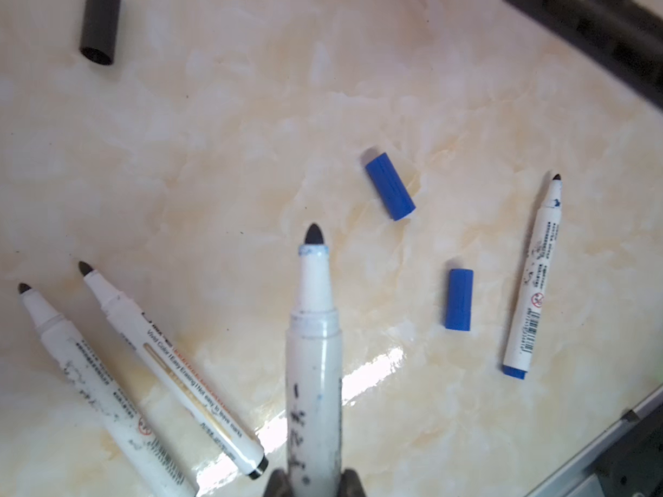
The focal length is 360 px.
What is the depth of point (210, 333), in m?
0.186
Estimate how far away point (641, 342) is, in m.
0.267
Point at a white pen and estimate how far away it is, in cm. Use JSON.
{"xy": [63, 341], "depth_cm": 15.8}
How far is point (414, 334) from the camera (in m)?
0.217
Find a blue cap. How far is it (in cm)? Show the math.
Pixel: (384, 176)
Opposite edges: (375, 158), (405, 216)
Span in the image = sqrt((405 - 375)**2 + (216 - 158)**2) = 65 px
Physical span ~ 3.4 cm
Depth = focal length * physical span / span in the image = 360 * 3.4 / 65 = 18.8 cm
